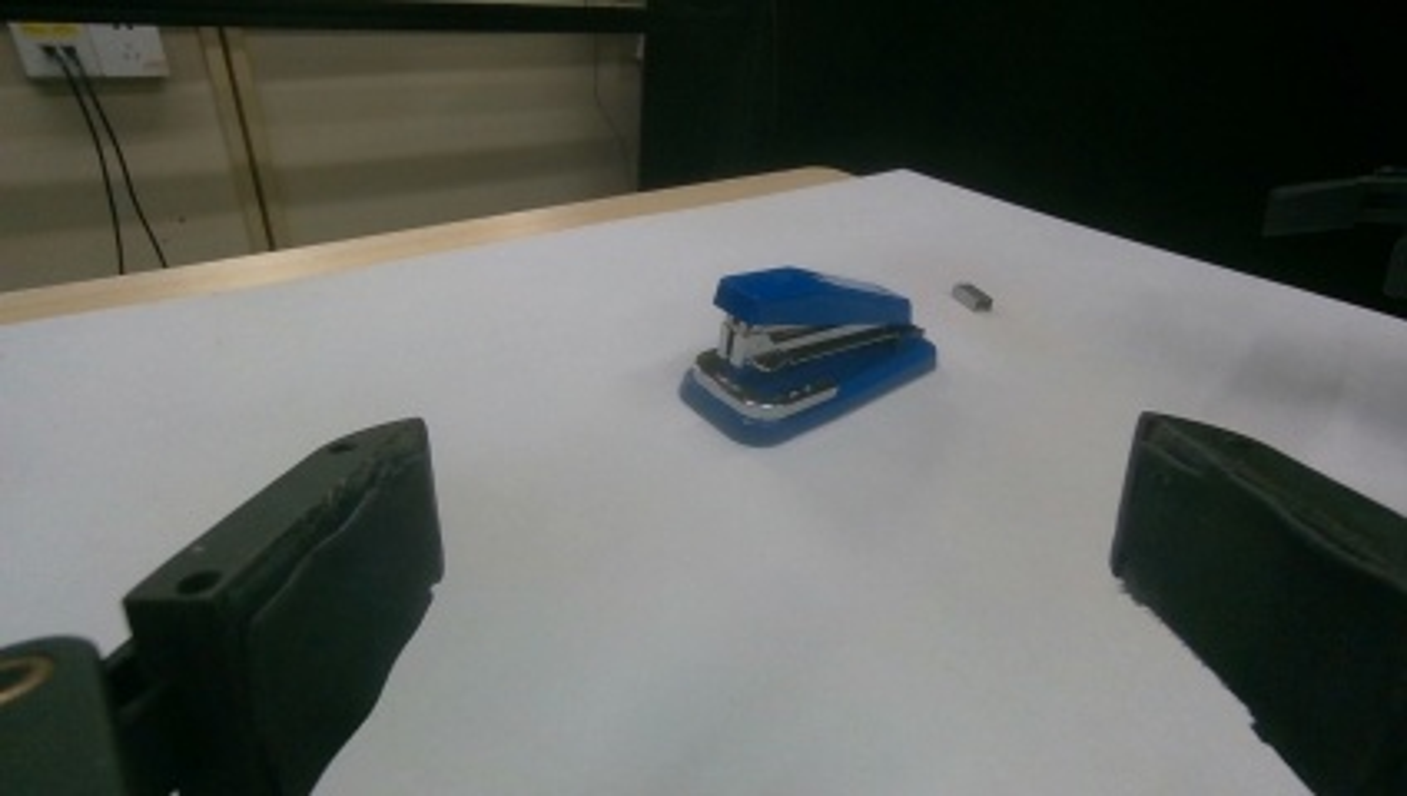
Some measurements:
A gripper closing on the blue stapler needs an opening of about 6.9 cm.
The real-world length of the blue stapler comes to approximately 11.2 cm.
